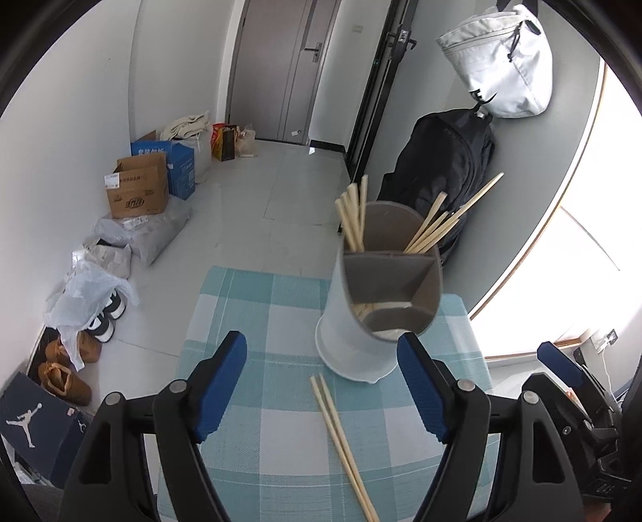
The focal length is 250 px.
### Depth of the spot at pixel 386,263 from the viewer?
23 cm

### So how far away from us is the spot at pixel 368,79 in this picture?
158 cm

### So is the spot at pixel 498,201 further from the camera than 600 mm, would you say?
no

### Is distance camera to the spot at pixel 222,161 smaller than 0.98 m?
no

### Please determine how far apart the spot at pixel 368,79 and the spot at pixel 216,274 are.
213 cm

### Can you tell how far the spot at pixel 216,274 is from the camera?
35 cm

